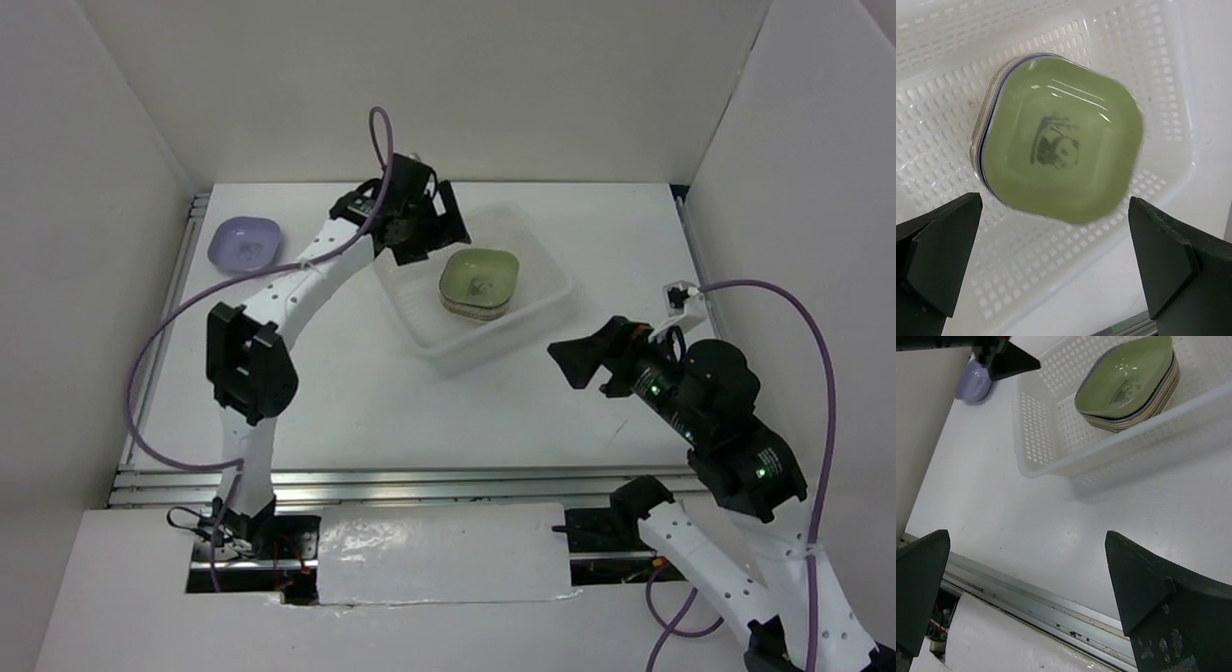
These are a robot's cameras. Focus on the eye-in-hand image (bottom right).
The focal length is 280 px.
Measured at the fingertips, my distance to the rail @ (1037, 599) is 0.369 m.
Measured at the fingertips, my distance to the bin @ (1044, 427) is 0.435 m.
